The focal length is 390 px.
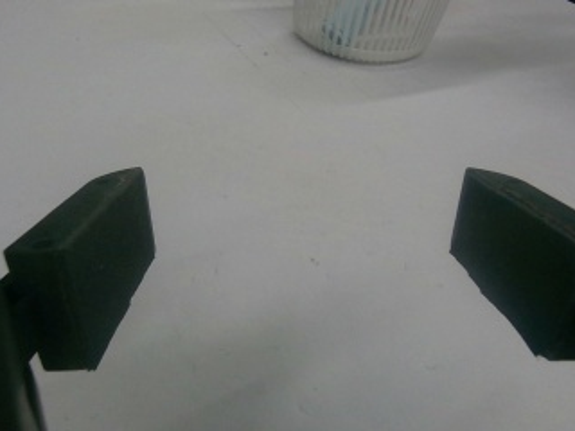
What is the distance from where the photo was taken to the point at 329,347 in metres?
0.145

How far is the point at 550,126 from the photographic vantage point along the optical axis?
0.963ft

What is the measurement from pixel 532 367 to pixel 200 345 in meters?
0.129

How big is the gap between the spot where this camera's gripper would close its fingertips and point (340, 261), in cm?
7.4

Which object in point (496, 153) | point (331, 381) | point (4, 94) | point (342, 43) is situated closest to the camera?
point (331, 381)

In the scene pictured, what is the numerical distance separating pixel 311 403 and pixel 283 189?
10.4 cm

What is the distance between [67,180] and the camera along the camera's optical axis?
0.182 m

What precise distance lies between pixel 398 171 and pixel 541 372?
0.392 feet

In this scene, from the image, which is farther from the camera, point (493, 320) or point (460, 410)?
point (493, 320)

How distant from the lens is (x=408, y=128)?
261 mm

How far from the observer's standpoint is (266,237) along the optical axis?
0.580 ft

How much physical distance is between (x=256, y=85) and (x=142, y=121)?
0.279 feet

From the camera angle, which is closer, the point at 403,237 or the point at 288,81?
the point at 403,237

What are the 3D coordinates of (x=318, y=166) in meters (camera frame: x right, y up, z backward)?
(0.017, 0.028, -0.219)

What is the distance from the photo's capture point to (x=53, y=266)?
64 mm

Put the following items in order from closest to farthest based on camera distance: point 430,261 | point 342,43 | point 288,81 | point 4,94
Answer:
point 430,261, point 4,94, point 288,81, point 342,43

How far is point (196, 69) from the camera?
27.2cm

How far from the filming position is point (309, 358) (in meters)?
0.141

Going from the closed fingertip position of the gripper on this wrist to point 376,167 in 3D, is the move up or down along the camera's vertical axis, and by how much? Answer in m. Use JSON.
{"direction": "up", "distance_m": 0.023}

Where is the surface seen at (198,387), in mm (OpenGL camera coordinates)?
(-30, -57, -129)

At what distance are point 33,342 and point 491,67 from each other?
1.319 feet

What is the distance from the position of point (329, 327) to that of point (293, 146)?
11.4 centimetres

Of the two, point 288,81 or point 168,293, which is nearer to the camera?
point 168,293

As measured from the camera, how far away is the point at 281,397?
130mm

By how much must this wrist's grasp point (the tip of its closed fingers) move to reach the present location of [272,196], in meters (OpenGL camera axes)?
(-0.012, 0.005, -0.088)

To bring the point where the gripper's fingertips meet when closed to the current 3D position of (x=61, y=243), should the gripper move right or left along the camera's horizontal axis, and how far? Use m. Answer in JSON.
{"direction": "left", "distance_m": 0.042}

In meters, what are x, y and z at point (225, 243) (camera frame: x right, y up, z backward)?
(-0.027, -0.012, -0.171)
